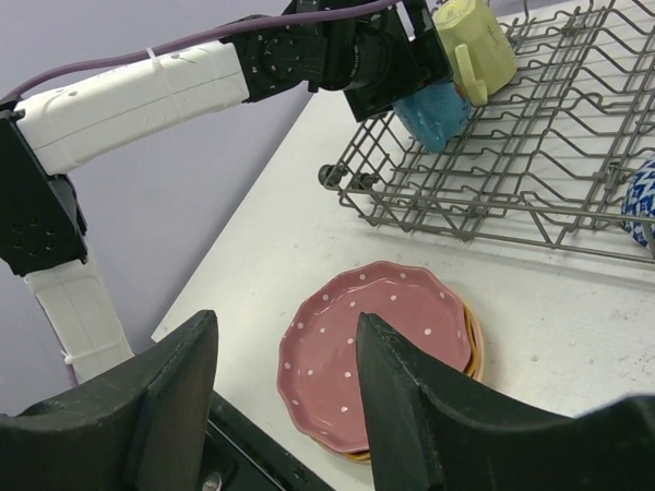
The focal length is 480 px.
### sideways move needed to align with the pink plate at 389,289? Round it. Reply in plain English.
About 0.10m right, I think.

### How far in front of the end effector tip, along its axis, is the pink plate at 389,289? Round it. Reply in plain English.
I'd say 0.22m.

